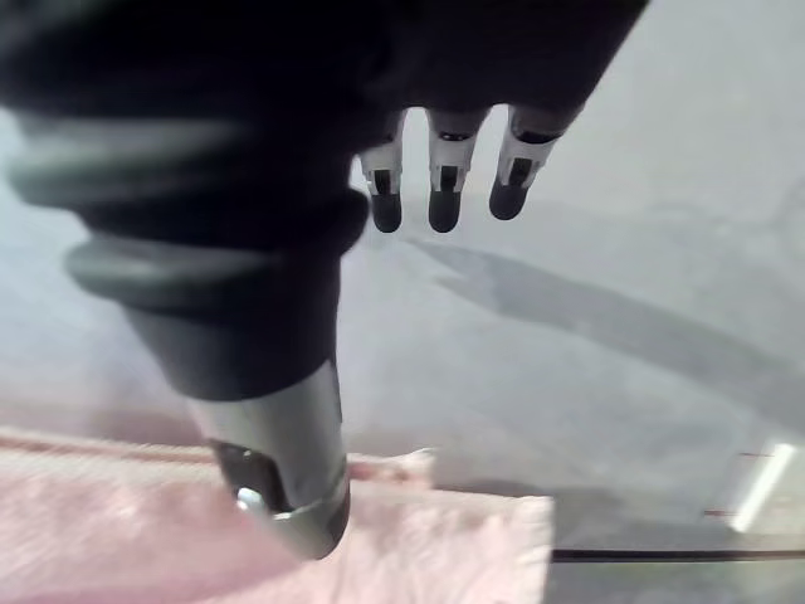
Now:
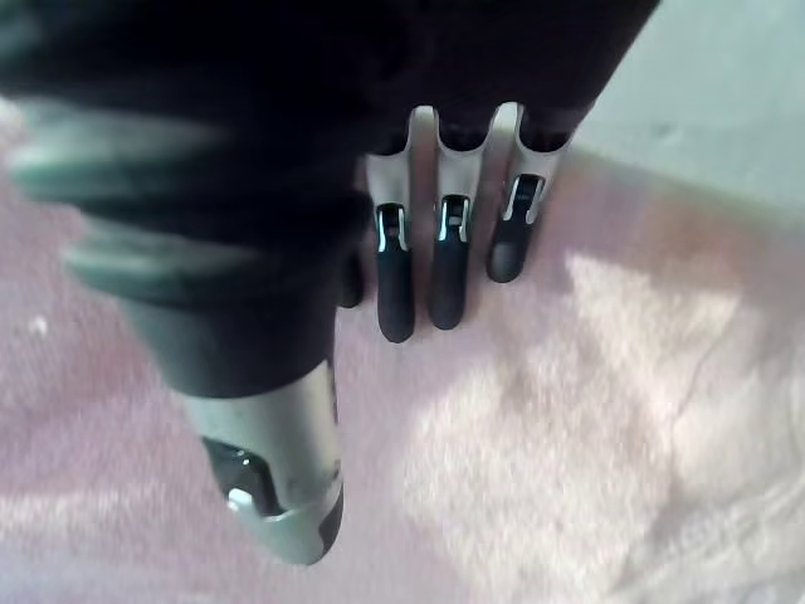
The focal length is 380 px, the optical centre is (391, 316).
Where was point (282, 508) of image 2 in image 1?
on the gripper
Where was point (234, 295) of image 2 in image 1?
on the gripper
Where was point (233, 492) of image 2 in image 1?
on the gripper
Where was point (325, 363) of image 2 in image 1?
on the gripper
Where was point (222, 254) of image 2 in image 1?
on the gripper
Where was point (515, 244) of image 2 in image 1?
moved
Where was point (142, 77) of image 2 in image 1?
on the gripper
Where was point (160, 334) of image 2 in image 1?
on the gripper
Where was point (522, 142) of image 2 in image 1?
on the gripper
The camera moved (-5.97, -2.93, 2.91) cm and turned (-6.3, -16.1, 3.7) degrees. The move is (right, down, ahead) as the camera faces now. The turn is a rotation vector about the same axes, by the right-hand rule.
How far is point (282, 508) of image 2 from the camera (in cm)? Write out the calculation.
Same point in image 1: it moves with the camera, so can't triangulate
Depth ≈ 7.0 cm
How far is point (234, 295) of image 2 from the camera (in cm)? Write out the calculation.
Same point in image 1: it moves with the camera, so can't triangulate
Depth ≈ 5.2 cm
